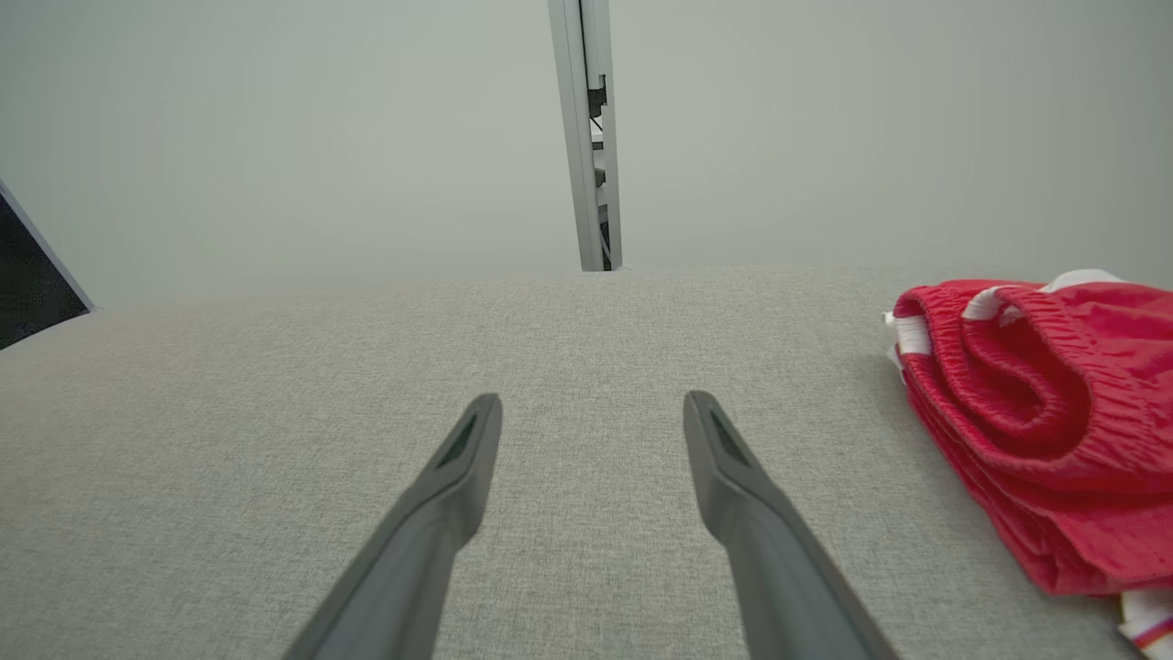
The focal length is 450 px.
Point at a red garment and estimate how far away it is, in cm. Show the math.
Pixel: (1036, 368)
Endpoints: (1033, 284), (1033, 579)
Apparent span = 579 − 284 = 295 px
Physical span ≈ 11.5 cm
Depth = focal length × physical span ÷ apparent span = 450 × 11.5 ÷ 295 = 17.5 cm
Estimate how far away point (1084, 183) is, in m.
0.551
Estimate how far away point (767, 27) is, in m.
0.521
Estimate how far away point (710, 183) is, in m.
0.625
